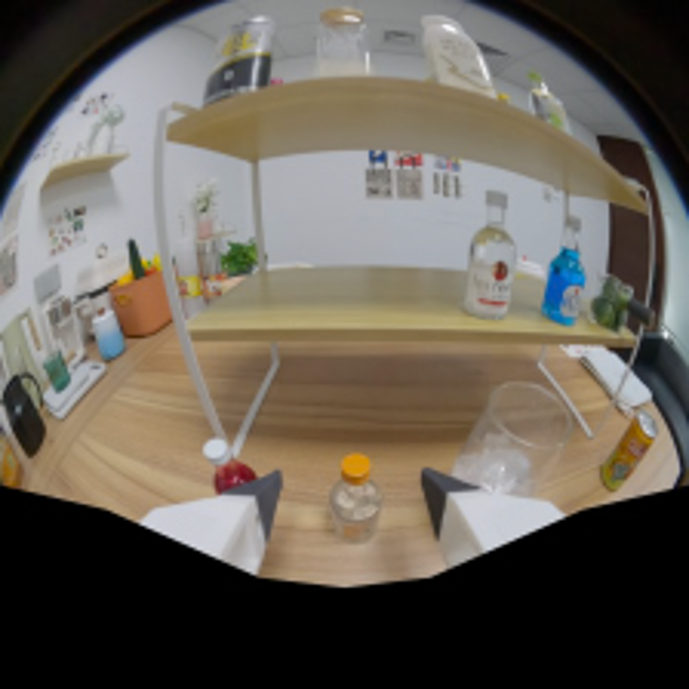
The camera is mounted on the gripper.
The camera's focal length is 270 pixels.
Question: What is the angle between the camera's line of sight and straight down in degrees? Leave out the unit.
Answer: 62

